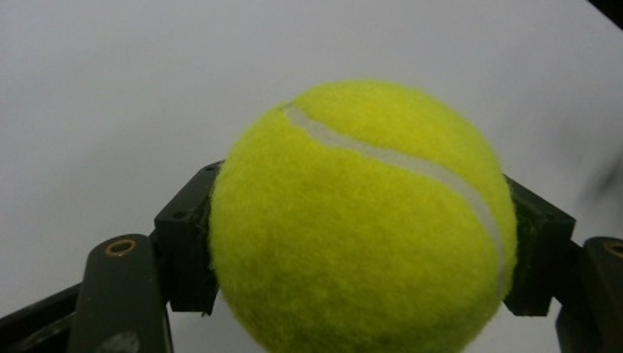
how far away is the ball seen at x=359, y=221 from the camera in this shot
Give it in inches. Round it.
2 inches
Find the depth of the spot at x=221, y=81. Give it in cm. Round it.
18 centimeters
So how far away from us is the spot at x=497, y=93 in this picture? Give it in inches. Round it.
10 inches
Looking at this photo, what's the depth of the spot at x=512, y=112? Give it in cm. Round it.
24 centimeters
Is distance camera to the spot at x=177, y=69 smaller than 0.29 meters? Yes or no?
yes
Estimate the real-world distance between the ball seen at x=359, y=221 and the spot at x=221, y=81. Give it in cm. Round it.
16 centimeters
